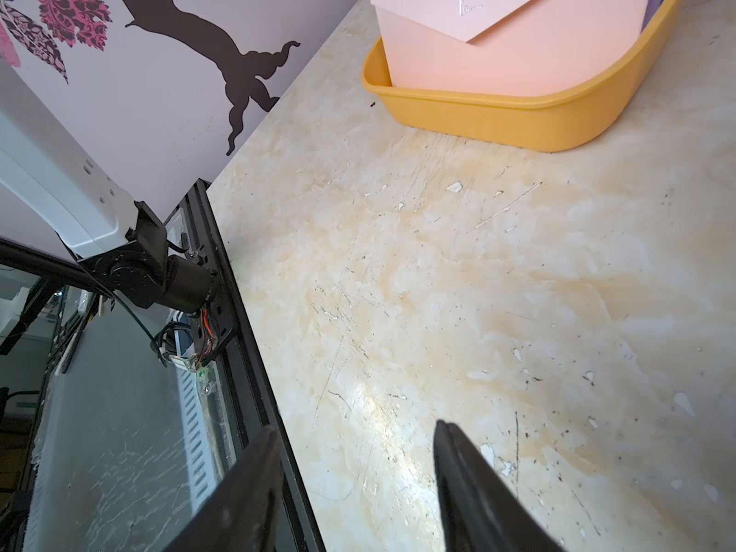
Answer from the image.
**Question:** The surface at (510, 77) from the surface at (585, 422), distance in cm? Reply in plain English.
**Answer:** The real-world distance between the surface at (510, 77) and the surface at (585, 422) is approximately 25.3 centimetres.

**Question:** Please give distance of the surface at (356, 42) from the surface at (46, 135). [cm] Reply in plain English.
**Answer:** As the crow flies, the surface at (356, 42) to the surface at (46, 135) is 42.9 centimetres.

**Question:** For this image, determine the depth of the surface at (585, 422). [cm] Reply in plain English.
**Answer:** Seen from the camera, the surface at (585, 422) lies at a depth of 18.4 centimetres.

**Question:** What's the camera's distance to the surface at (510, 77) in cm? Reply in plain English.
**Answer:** The surface at (510, 77) sits 26.8 centimetres from the camera.

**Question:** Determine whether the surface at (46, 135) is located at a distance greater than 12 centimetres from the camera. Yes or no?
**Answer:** yes

